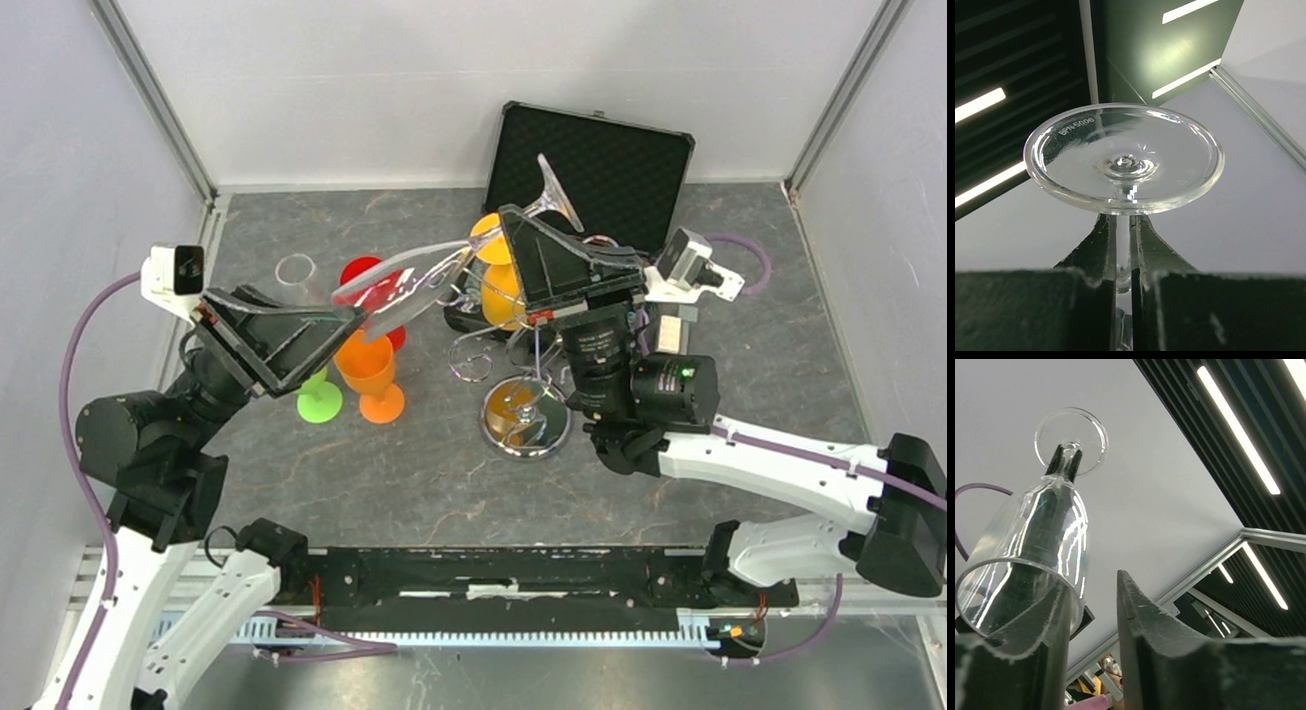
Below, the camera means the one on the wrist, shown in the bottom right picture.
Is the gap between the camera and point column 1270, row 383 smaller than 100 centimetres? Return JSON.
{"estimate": false}

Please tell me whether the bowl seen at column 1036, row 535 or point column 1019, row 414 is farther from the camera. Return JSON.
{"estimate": "point column 1019, row 414"}

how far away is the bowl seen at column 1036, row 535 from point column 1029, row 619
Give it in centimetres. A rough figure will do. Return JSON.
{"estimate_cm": 7}

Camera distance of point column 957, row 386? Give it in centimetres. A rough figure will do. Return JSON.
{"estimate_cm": 75}

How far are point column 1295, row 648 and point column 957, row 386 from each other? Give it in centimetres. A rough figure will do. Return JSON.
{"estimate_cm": 93}

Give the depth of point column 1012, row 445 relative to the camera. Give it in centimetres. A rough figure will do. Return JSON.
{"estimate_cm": 80}

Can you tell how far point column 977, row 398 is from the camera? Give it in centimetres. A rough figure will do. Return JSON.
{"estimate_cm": 77}

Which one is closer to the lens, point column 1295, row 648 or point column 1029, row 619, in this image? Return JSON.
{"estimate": "point column 1295, row 648"}

